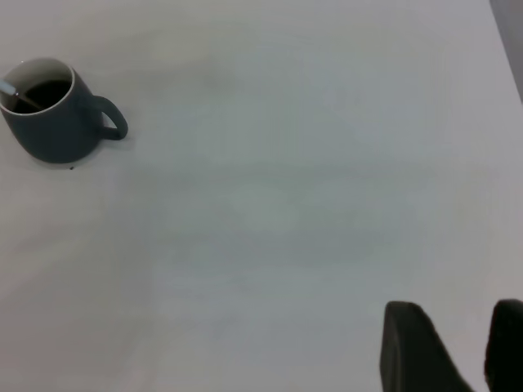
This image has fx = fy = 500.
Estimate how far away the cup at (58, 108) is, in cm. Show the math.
Real size ≈ 9.4 cm
Edges: (15, 138), (88, 89)
Size in the image = √((88 - 15)² + (138 - 89)²) = 88 px
Depth = focal length × real size / size in the image = 500 × 9.4 / 88 = 53.4 cm
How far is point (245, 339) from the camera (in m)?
0.462
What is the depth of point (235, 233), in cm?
51.7
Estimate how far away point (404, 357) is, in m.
0.098
